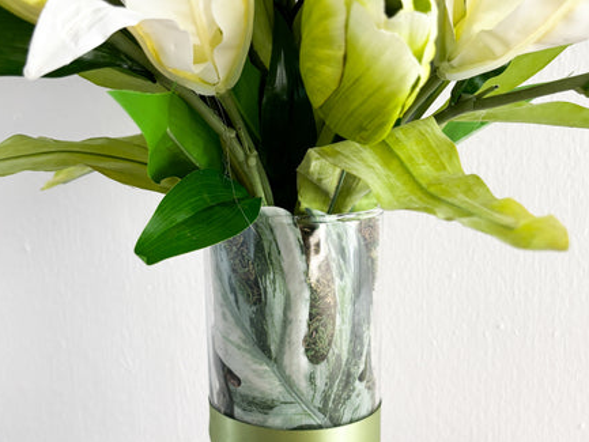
Q1. Estimate how far from the lens the flower stem at (537, 90) is. Roughly is fine.
A1. Roughly 72 centimeters.

Q2. Tell me how far into the scene the green leaf at (430, 184) sits, measured from the camera. Roughly is fine.
A2. Roughly 66 centimeters.

